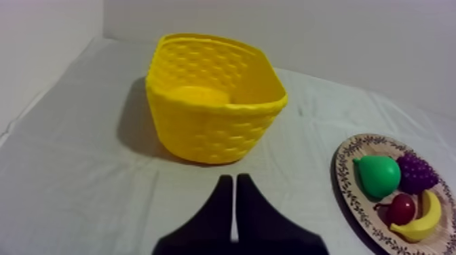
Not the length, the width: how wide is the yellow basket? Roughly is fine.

17 centimeters

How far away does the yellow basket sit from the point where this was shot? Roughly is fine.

53 centimeters

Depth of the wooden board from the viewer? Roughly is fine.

49 centimeters

